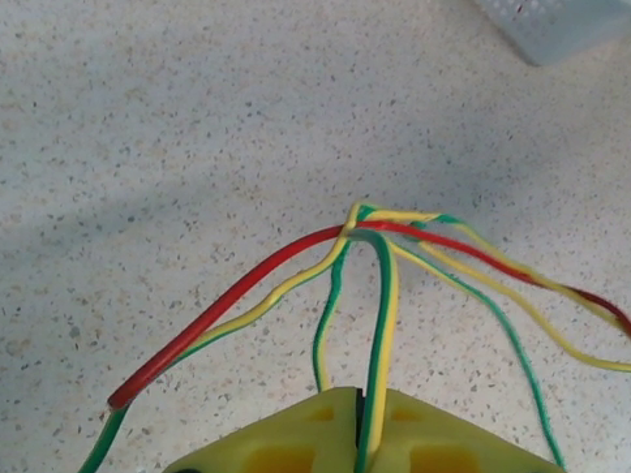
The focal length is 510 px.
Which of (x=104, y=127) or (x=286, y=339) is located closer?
(x=286, y=339)

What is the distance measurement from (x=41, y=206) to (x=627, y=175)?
0.433 meters

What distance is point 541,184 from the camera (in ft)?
1.228

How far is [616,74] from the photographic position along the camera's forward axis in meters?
0.493

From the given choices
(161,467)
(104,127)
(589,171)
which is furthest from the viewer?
(589,171)

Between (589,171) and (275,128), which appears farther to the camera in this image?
(589,171)

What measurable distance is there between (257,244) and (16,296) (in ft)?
0.371

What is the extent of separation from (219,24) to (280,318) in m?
0.217

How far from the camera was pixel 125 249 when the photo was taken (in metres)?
0.257

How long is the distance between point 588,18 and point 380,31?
6.45 inches

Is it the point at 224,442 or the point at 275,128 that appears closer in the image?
the point at 224,442

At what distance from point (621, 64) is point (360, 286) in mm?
426

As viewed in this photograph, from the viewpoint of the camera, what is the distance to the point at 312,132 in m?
0.331

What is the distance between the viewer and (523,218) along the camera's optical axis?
1.149ft

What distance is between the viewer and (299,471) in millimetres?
72

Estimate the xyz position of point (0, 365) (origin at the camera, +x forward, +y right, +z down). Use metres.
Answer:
(0.218, -0.129, 0.053)

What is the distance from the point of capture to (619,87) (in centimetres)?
48.3

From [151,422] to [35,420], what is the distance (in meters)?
0.044

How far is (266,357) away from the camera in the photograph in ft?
0.821

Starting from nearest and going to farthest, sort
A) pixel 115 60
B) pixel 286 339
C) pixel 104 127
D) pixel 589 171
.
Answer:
pixel 286 339
pixel 104 127
pixel 115 60
pixel 589 171

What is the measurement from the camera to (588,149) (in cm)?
41.5

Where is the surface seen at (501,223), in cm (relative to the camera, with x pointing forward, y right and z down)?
(34.1, 12.8, -0.9)

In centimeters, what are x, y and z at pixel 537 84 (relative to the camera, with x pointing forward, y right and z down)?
(44.0, 20.0, -13.8)
